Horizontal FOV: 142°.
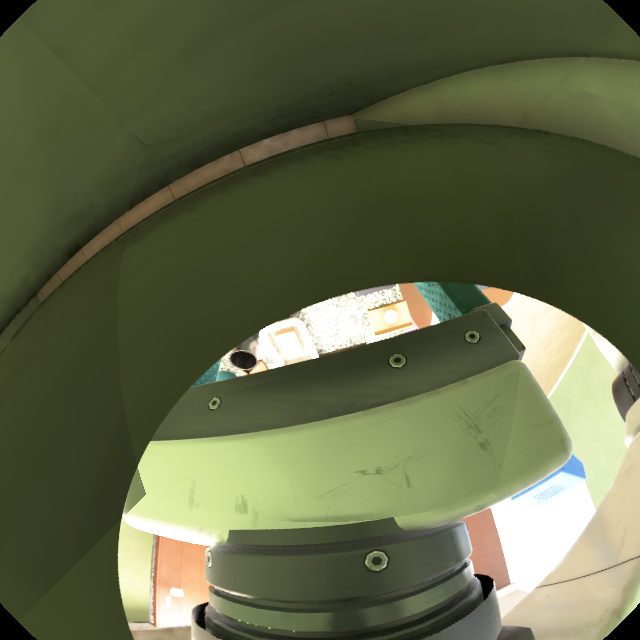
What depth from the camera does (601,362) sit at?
6.930 ft

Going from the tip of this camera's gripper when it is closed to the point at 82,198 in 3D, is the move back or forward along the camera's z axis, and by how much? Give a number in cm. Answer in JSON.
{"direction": "forward", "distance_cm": 9.3}

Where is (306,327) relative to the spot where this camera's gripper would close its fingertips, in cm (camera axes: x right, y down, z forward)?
(-2.8, 4.4, 49.7)

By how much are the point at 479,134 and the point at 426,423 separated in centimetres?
17.7

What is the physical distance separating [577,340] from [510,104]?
4.283 meters

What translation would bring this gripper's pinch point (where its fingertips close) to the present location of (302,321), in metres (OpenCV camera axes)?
(-0.037, 0.029, 0.484)

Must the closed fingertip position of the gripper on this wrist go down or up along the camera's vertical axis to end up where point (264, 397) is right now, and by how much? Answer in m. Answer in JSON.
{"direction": "down", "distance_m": 0.045}

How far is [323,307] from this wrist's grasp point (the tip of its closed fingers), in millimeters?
462

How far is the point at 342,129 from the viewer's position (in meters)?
1.047

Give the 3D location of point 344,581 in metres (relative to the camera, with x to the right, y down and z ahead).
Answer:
(0.003, 0.036, 0.022)

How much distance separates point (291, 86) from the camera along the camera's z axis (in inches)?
9.56

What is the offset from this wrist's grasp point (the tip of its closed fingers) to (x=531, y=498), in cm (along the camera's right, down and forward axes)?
(31.4, 28.4, 6.7)

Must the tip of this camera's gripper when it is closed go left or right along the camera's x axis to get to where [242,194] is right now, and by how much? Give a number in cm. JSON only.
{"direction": "left", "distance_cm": 2.5}

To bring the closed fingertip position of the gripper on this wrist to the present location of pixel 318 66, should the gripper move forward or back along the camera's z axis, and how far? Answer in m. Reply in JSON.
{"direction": "forward", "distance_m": 0.033}

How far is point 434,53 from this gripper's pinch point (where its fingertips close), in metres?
0.313

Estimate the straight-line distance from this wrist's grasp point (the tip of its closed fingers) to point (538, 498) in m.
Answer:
0.440

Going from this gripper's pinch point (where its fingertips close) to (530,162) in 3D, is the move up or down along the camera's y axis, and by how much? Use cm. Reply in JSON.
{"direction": "up", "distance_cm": 1.6}

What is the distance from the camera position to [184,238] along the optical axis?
62 millimetres

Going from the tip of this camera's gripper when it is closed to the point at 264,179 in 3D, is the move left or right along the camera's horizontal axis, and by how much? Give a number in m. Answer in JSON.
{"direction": "left", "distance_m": 0.022}

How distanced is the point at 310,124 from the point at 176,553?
3.065m
